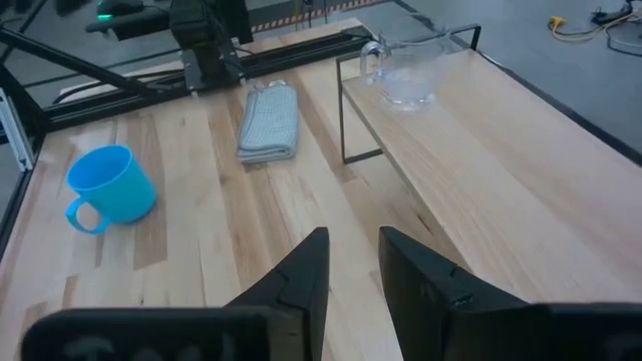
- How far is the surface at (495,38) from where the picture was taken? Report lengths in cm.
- About 255.6 centimetres
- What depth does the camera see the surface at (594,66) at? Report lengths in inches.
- About 86.1 inches
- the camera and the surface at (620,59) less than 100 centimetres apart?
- No
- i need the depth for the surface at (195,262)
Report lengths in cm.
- About 43.5 centimetres
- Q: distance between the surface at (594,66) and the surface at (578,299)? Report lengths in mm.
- About 2717 millimetres
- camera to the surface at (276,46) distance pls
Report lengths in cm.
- About 82.5 centimetres
